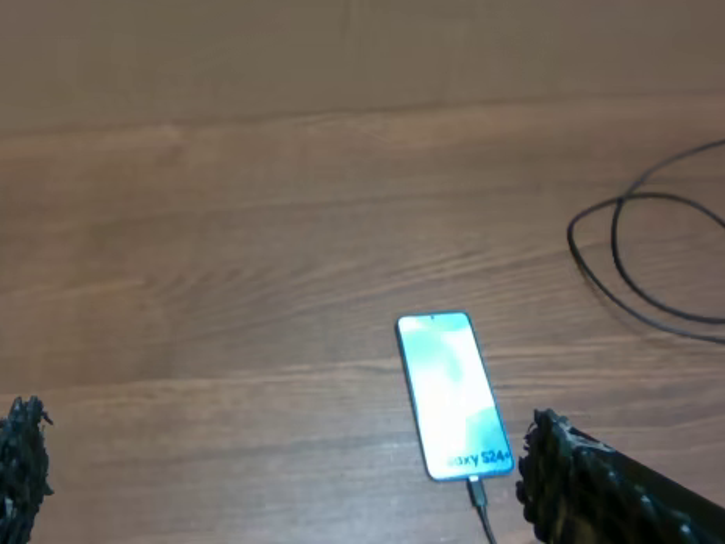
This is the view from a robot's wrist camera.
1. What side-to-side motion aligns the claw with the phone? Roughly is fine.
15 cm to the right
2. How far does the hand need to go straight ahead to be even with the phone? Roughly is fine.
about 28 cm
